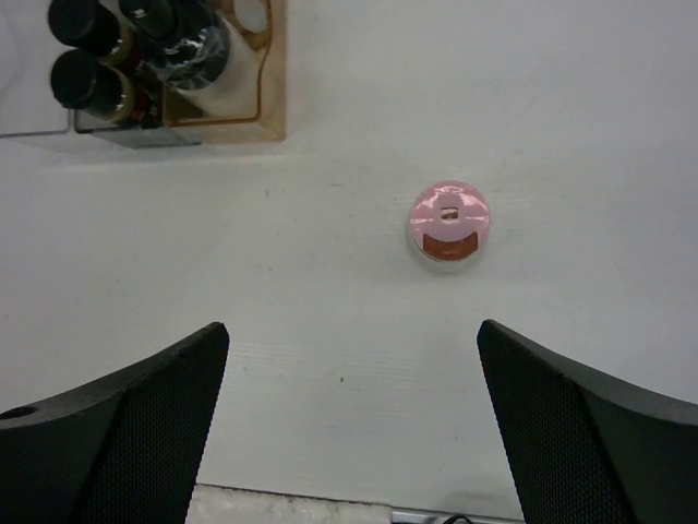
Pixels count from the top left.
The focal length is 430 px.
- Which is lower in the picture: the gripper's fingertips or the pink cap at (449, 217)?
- the gripper's fingertips
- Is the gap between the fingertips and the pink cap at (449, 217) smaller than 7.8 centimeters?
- no
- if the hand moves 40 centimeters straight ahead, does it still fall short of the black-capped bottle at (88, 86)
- no
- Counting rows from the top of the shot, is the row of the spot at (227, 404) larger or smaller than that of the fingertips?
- larger
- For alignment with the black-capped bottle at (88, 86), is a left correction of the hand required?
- yes
